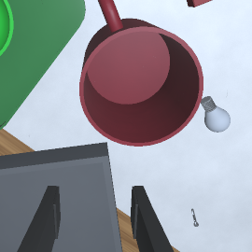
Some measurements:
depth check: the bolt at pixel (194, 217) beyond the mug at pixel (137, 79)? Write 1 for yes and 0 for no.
1
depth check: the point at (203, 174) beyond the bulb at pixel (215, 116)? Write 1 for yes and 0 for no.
1
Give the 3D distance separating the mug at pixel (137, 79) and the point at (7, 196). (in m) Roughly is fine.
approx 0.20 meters
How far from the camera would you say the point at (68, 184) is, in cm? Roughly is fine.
Roughly 35 centimeters.
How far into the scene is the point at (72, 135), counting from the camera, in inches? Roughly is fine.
I'd say 13 inches.
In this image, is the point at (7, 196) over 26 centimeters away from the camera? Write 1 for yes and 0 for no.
1
